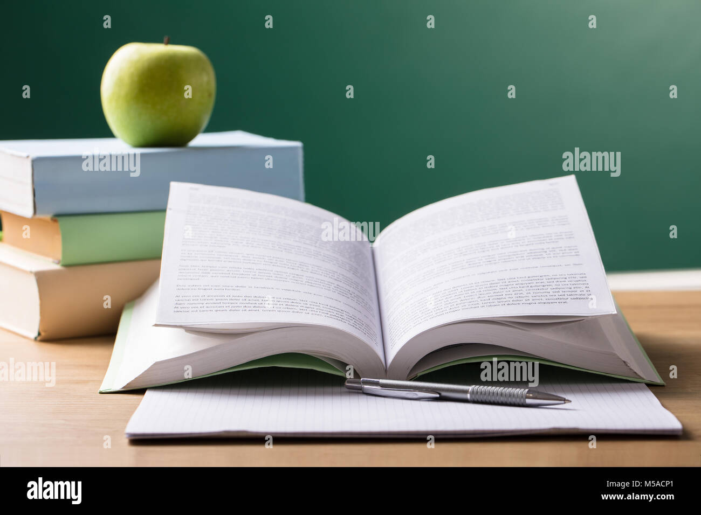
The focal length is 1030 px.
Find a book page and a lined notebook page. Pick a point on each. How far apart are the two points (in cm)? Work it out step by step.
Book page: at (490, 259), depth: about 65.5 cm
Lined notebook page: at (387, 417), depth: about 57.1 cm
Difference in the image plane: about 11.1 cm
Depth difference = 65.5 - 57.1 = 8.4 cm
Straight-line distance = sqrt(difference in the image plane^2 + depth difference^2) = sqrt(11.1^2 + 8.4^2) = 13.9 cm
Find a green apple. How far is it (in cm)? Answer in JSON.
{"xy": [157, 94], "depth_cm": 78.2}
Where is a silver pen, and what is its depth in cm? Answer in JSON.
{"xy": [453, 391], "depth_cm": 59.6}
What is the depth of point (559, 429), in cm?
55.1
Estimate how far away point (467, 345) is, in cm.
63.0
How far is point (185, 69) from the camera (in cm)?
79.2
